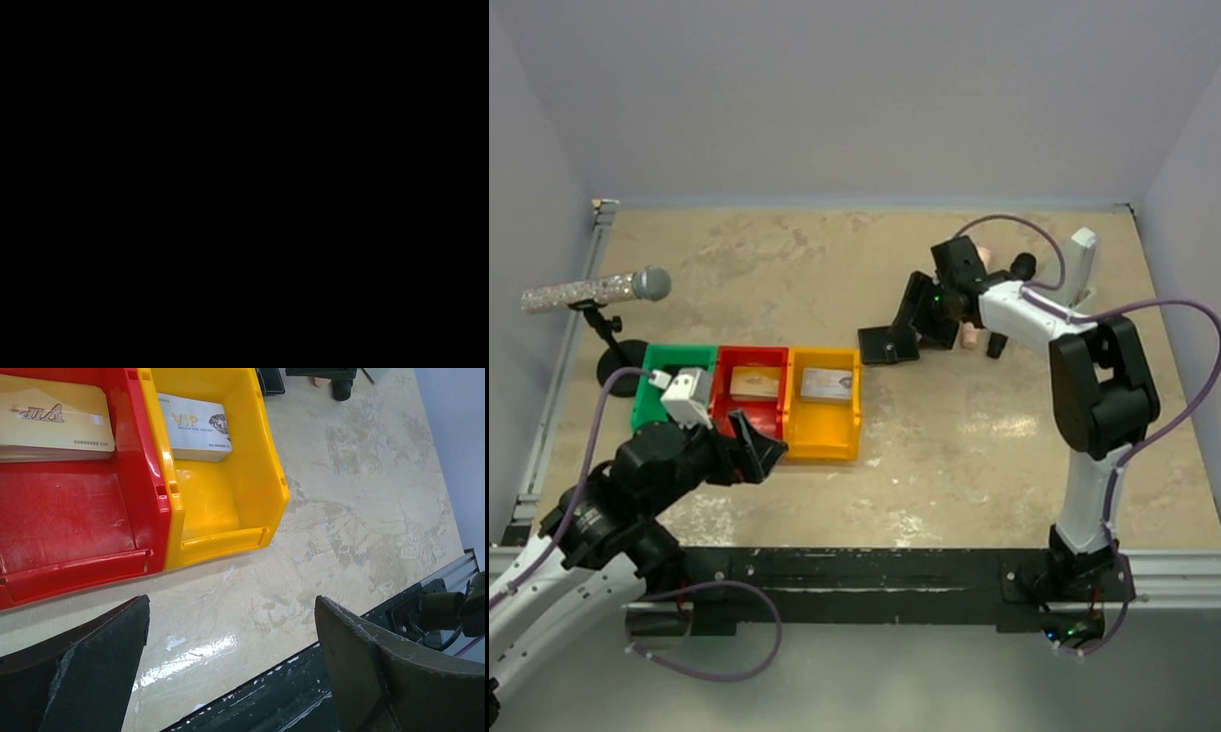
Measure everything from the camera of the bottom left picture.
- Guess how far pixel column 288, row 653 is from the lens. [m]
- 0.352 m.
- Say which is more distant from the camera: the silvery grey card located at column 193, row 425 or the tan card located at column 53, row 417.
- The silvery grey card.
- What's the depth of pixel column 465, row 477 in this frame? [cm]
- 66.2 cm.
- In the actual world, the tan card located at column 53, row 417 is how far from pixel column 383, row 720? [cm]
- 28.1 cm.
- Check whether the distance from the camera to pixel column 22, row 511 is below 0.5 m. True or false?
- True.
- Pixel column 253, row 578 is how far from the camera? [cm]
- 34.1 cm.
